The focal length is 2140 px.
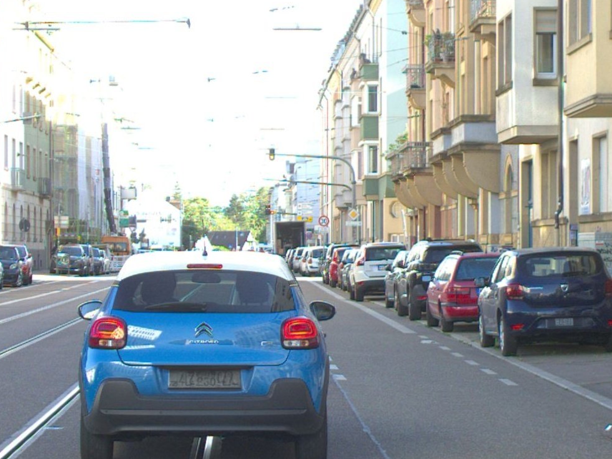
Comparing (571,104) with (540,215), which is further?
(540,215)

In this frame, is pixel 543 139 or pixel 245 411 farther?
pixel 543 139

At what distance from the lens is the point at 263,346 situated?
1373 cm

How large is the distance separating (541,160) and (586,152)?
808 centimetres

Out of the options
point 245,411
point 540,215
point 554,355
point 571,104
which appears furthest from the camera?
point 540,215

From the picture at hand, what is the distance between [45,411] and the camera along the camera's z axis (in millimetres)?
20197

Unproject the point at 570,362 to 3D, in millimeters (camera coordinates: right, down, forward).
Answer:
(3638, 1819, 29477)

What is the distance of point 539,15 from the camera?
50.3m

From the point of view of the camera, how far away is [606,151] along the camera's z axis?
152 ft

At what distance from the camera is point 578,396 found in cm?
2372

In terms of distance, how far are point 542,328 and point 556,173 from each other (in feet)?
82.5

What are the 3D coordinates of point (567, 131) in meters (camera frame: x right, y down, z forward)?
(6.12, -2.28, 50.21)

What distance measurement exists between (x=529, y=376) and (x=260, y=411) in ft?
45.9

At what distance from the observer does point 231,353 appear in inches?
539

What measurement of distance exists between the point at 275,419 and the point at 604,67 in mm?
27465

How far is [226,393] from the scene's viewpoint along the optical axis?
1362 centimetres

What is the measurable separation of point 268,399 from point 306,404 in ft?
0.82

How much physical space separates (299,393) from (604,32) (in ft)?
91.9

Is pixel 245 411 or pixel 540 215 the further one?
pixel 540 215

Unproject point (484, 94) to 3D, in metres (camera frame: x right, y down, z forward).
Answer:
(5.70, -4.26, 68.39)

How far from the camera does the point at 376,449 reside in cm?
1689

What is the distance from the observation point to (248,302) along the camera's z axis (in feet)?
45.4

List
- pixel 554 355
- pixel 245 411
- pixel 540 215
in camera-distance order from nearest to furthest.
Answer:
pixel 245 411 → pixel 554 355 → pixel 540 215
